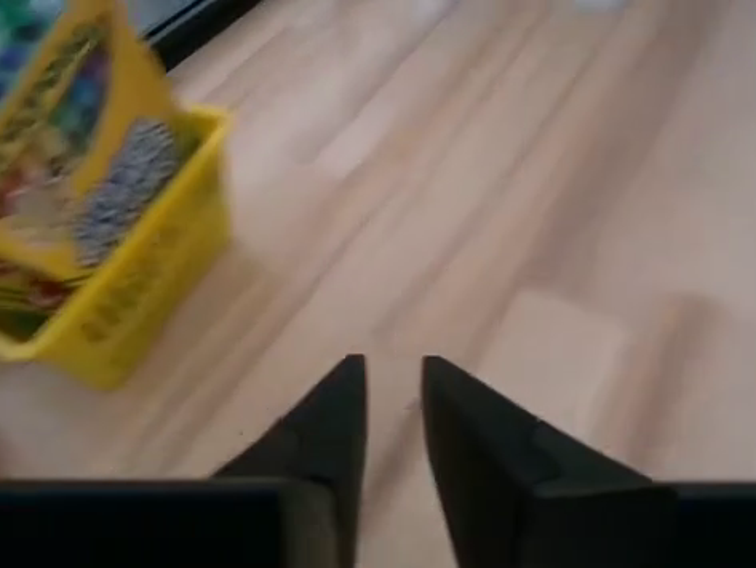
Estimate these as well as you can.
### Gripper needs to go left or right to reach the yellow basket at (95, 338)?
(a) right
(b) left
(b)

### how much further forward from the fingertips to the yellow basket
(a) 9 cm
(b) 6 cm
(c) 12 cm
(b)

